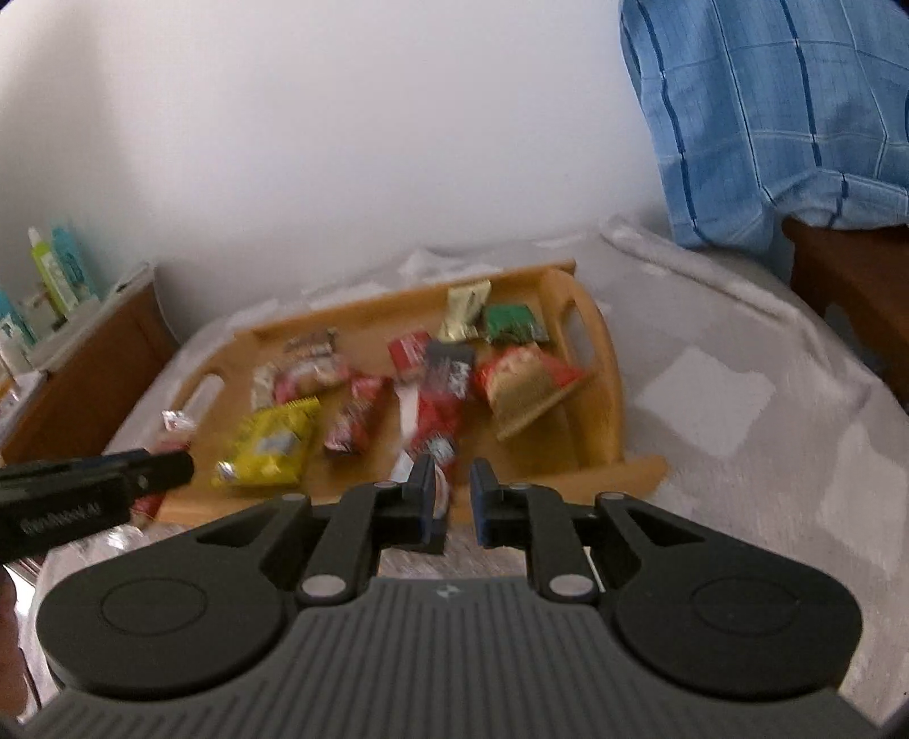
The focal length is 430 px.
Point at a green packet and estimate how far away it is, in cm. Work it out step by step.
Position in the image: (509, 322)
Opposite edges: (486, 324), (541, 324)
Span in pixels = 541 − 486 = 55 px
True span ≈ 4.3 cm
Distance from the camera = focal length × true span ÷ span in pixels = 430 × 4.3 ÷ 55 = 33.6 cm
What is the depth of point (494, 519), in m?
0.089
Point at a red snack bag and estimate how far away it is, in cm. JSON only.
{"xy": [351, 432], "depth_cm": 26.6}
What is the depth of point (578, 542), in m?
0.069
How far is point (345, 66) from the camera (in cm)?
44.7
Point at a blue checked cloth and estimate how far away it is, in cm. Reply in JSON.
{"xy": [743, 132], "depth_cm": 36.4}
